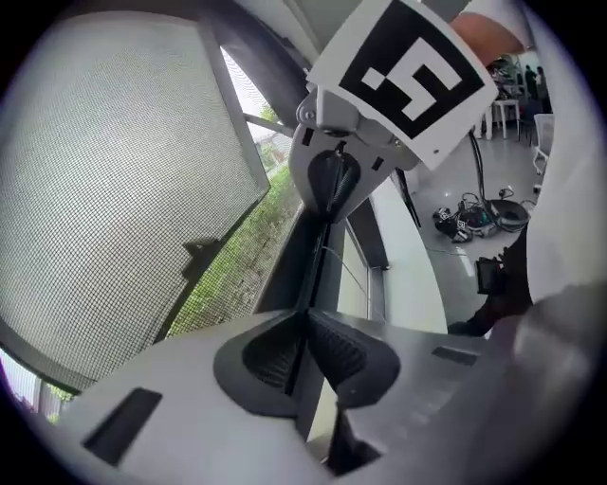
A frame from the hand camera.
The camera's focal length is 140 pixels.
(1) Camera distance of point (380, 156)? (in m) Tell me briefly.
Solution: In this image, the depth of point (380, 156) is roughly 0.099 m.
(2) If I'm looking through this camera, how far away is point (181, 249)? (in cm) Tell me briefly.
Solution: The z-distance from the camera to point (181, 249) is 28.4 cm.
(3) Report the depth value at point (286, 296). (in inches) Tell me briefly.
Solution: Point (286, 296) has a depth from the camera of 4.5 in.
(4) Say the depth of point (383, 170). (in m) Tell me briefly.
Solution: From the lens, point (383, 170) is about 0.108 m away.
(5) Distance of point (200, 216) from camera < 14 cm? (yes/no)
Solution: No
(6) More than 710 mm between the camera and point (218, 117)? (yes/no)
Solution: No
